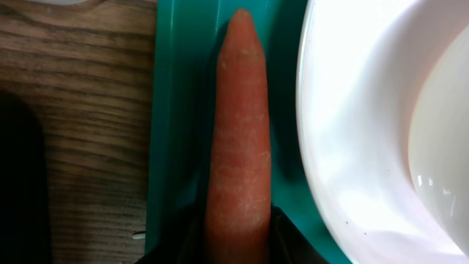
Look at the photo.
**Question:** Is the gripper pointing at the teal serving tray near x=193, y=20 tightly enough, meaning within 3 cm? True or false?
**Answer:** false

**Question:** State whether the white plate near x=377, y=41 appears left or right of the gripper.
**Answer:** right

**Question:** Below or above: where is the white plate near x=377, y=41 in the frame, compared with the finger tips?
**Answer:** above

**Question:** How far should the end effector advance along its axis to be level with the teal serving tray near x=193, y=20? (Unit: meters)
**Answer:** about 0.010 m

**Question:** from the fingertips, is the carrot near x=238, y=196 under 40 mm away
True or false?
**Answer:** true

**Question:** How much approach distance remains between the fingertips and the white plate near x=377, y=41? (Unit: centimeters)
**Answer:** about 1.7 cm

